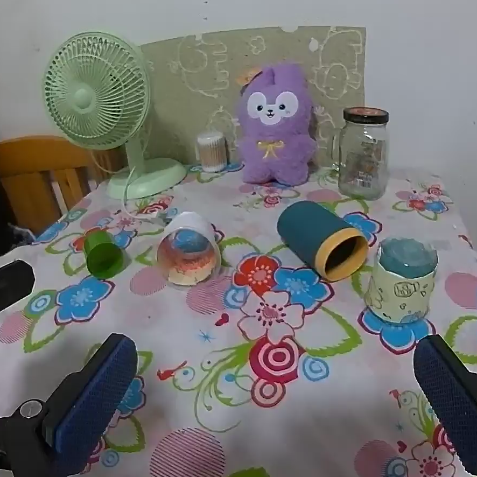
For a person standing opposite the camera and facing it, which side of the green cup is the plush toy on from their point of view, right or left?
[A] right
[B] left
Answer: [B] left
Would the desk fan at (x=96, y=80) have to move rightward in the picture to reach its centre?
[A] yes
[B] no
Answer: [A] yes
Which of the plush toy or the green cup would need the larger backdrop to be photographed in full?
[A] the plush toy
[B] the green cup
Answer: [A] the plush toy
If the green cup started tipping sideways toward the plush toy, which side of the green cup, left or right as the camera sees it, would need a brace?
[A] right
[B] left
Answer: [A] right
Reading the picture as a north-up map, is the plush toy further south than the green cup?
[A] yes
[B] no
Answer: [B] no
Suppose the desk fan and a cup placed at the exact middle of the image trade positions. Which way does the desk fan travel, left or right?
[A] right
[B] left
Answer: [A] right
